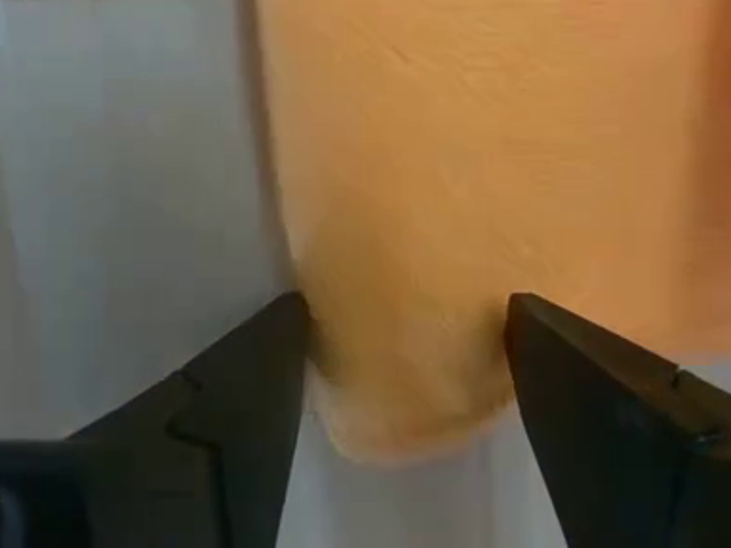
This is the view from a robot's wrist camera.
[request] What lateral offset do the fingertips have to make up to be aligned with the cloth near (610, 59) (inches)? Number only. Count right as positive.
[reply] 1.6
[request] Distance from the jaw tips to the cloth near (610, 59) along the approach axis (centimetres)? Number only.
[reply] 3.1
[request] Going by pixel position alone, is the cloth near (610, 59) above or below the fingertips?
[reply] above
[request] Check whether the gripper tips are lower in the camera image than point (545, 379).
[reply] no
